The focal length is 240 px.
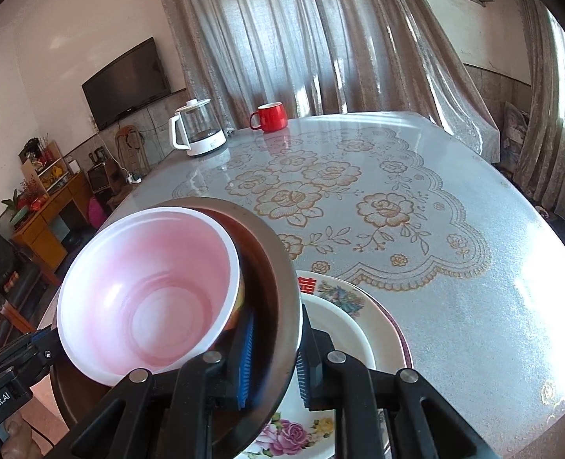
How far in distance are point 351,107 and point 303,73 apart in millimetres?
450

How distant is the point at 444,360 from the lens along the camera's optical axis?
0.515 ft

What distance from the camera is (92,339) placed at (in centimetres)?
9.7

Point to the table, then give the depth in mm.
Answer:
(453, 286), 213 mm

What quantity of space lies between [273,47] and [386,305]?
1.884 metres

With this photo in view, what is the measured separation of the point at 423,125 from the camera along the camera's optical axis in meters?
0.617

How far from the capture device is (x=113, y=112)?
1.745 meters

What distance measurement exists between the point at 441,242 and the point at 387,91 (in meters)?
1.668

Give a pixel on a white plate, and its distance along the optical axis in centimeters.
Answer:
[347,333], 16.8 centimeters

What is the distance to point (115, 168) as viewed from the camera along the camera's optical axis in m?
2.079

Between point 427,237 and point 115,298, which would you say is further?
point 427,237

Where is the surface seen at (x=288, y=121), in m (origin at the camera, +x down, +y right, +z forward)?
(-0.392, 0.024, 0.810)

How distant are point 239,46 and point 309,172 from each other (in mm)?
1630

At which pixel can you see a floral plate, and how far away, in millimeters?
(390, 325), 163 millimeters

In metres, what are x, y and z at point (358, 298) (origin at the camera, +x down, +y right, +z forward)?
(0.057, 0.065, 0.189)

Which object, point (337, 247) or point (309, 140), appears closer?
point (337, 247)

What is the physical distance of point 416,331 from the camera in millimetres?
188

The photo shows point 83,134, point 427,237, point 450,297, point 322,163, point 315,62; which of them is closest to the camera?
point 450,297

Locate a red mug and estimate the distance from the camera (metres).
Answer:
(271, 117), 0.706 metres

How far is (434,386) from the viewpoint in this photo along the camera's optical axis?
0.142 metres

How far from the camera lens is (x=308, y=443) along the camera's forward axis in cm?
12.3
